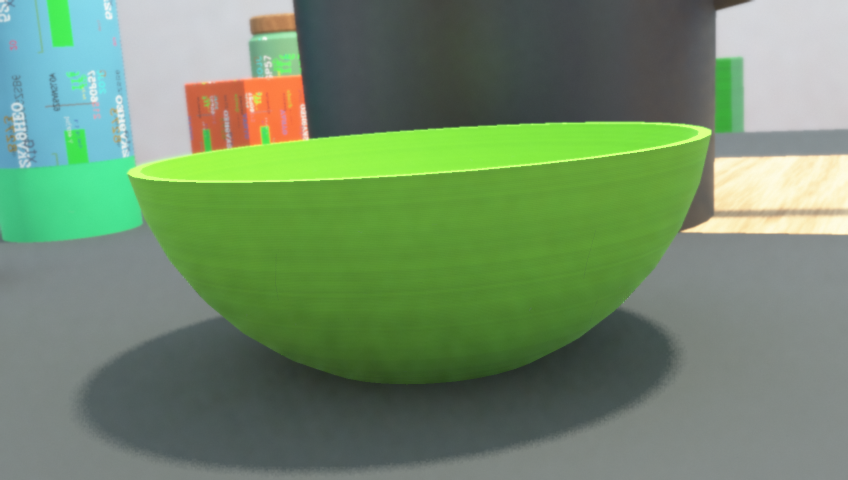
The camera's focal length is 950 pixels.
Taking depth into account, what's the distance between the bowl seen at (425, 239) and pixel (174, 143)? A rough figure will do. 319 centimeters
I'd like to know the distance between pixel (696, 158) and pixel (159, 433). A rough figure will do. 13 centimeters
Which has the larger distance to the camera, pixel (595, 313) or pixel (547, 468)? Pixel (595, 313)
What's the distance to the bowl seen at (425, 239) from the camera position? A rough figure will do. 18 centimeters
Which has the larger depth value, pixel (174, 143) or pixel (551, 237)? Pixel (174, 143)
What is the depth value of pixel (421, 331)? A rough figure will do. 20 centimeters
So is pixel (696, 158) further from the camera than 50 centimeters, would you say? No
Looking at this photo, what's the depth of pixel (159, 433)? A rough figure will do. 21 centimeters
